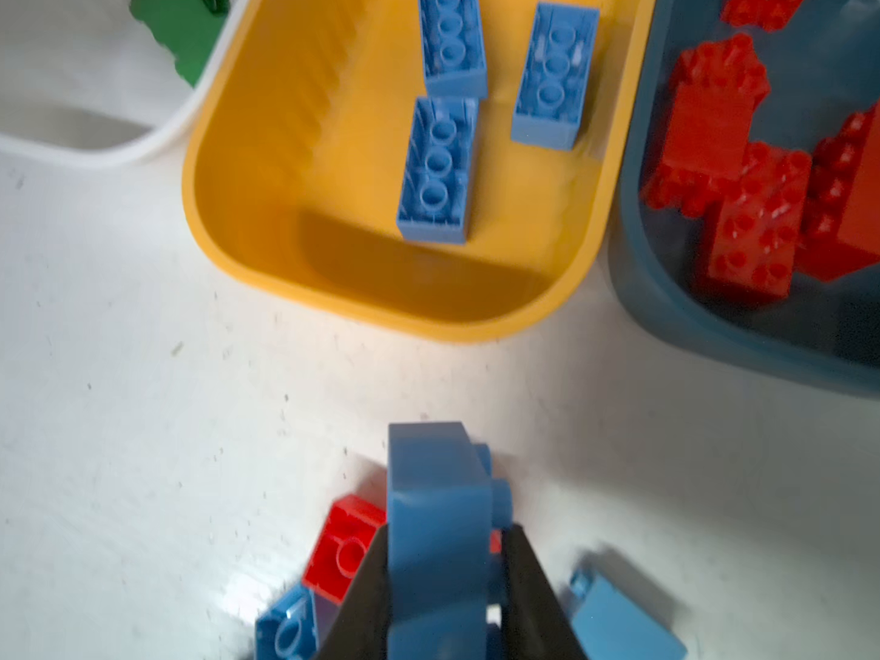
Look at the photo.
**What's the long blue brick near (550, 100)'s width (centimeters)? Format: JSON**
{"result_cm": 3.1}

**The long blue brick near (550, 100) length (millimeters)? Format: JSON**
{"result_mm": 69}

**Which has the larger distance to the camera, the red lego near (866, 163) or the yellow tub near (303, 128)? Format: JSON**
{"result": "yellow tub"}

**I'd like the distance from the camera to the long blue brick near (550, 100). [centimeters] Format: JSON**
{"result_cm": 19.9}

